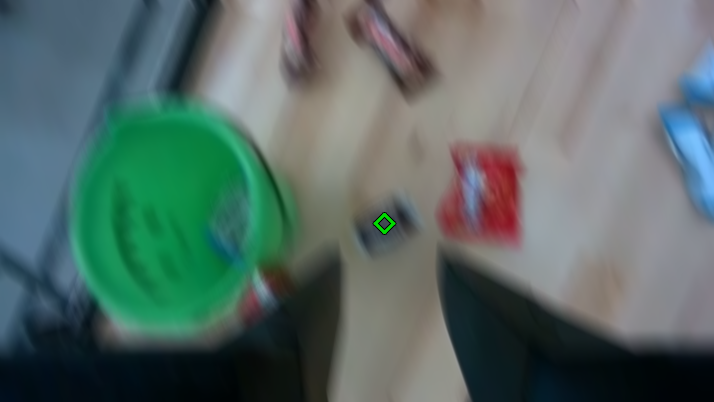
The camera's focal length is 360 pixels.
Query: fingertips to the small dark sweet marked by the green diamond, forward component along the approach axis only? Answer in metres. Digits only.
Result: 0.218
